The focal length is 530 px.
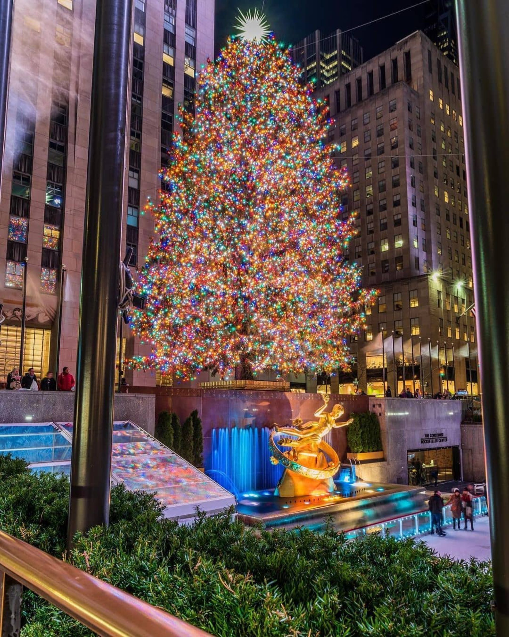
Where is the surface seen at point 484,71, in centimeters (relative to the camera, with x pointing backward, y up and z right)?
(-199, 94, 87)

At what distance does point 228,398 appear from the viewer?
833 inches

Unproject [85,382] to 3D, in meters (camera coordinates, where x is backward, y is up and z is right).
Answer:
(-5.14, -0.62, -1.65)

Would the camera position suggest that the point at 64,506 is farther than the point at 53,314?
No

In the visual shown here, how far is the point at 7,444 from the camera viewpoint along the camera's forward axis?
1148cm

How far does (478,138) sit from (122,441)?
42.6 feet

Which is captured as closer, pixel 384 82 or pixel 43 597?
pixel 43 597

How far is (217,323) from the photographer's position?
999 inches

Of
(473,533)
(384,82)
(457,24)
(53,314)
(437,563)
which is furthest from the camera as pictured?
(384,82)

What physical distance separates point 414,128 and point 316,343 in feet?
184

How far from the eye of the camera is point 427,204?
73.5 m

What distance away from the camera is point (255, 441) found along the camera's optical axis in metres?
21.5

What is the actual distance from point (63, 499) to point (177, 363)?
21.1 m

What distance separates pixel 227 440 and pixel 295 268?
9.90m

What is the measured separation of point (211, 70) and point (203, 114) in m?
2.52

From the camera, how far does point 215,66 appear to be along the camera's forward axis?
95.6ft

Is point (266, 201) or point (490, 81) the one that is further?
point (266, 201)

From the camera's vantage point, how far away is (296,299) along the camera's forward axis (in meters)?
26.6

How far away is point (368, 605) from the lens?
114 inches

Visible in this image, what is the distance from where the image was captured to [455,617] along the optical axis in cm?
248

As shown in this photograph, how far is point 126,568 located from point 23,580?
1753 mm

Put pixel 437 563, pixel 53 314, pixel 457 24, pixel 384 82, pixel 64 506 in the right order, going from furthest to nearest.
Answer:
1. pixel 384 82
2. pixel 53 314
3. pixel 64 506
4. pixel 437 563
5. pixel 457 24

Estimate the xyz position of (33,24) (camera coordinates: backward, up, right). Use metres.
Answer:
(-31.36, 17.51, -13.17)
